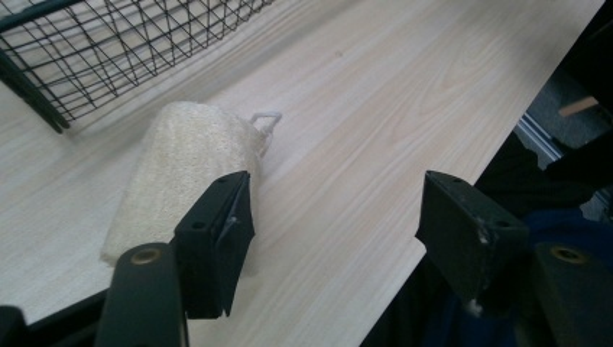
Say whether the spot at pixel 26,161 sits closer to the lens than the spot at pixel 178,20 does.
Answer:
Yes
the depth at the spot at pixel 36,178 (mm)?
Answer:
168
Depth-wise, the spot at pixel 406,191 or the spot at pixel 104,77: which comes first?
Answer:
spot at pixel 104,77
How much deeper does the spot at pixel 302,70 sit in the image than the spot at pixel 48,190 (mm)?
Answer:
70
